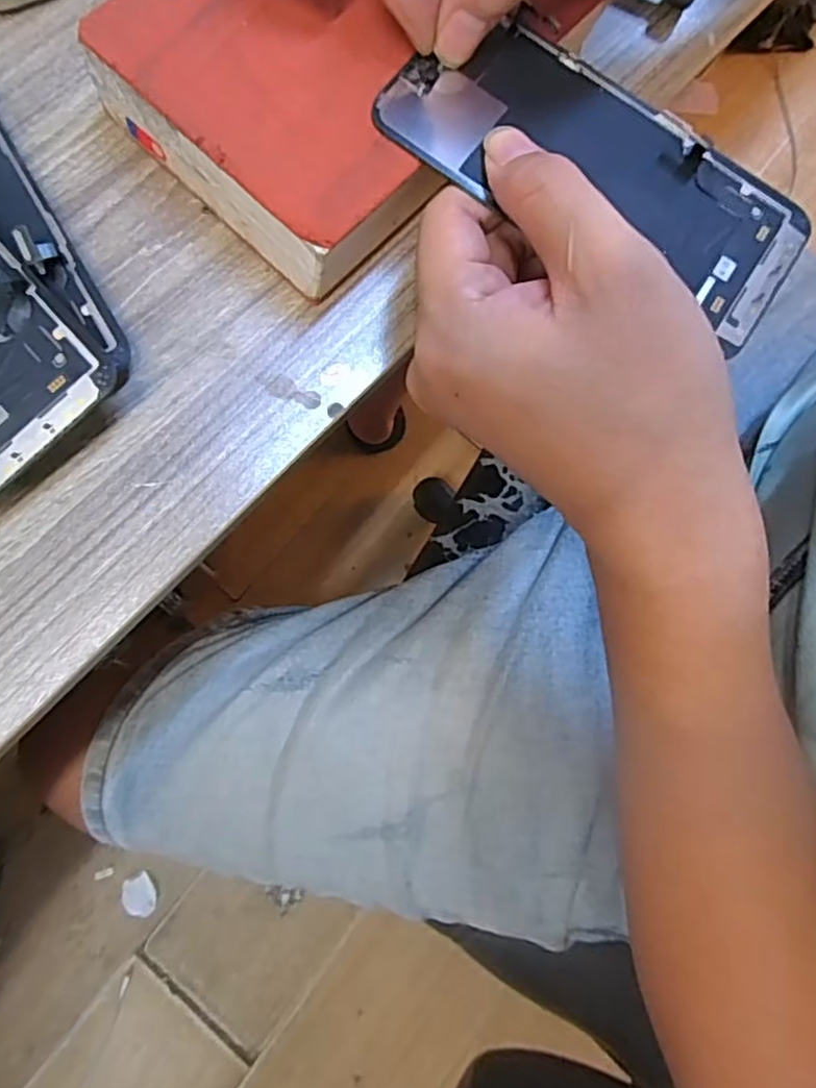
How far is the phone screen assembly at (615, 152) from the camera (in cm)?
23.2
